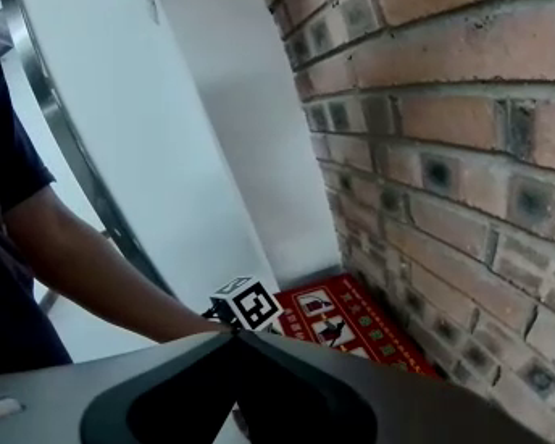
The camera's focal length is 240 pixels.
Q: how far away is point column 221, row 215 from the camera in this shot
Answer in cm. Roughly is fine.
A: 68 cm
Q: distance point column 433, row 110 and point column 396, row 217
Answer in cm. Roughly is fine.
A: 17 cm
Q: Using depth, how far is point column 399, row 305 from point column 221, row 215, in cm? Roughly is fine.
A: 49 cm
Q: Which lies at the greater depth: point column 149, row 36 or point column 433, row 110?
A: point column 149, row 36
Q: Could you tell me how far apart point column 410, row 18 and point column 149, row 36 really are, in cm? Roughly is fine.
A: 56 cm
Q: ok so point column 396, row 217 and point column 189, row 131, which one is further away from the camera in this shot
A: point column 189, row 131
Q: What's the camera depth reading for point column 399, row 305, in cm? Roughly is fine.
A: 44 cm
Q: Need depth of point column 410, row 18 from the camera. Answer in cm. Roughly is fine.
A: 18 cm
